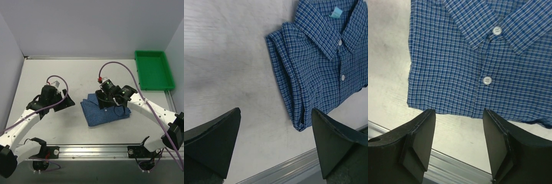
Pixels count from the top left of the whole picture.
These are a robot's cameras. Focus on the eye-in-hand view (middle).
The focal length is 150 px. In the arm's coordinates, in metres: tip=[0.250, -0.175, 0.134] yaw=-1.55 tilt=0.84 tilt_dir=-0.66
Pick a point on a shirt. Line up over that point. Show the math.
Shirt: at (328, 57)
Going straight down, the gripper lands at: (236, 87)
Error right in the image ≈ 0.172 m
Error up in the image ≈ 0.046 m
Image right, in the arm's axes = (cos(yaw), sin(yaw)) = (cos(-1.55), sin(-1.55)) = (0.021, -1.000)
Image up, in the arm's axes = (-sin(yaw), cos(yaw)) = (1.000, 0.021)
Move = error right × image right + error up × image up = 0.172 × (0.021, -1.000) + 0.046 × (1.000, 0.021) = (0.050, -0.171) m
Goal = tip + move = (0.250, -0.175) + (0.050, -0.171) = (0.300, -0.346) m
Distance to move = √(0.050² + (-0.171)²) = 0.178 m
Already lined up (within 0.02 m)? 0.178 ≥ 0.02, so no
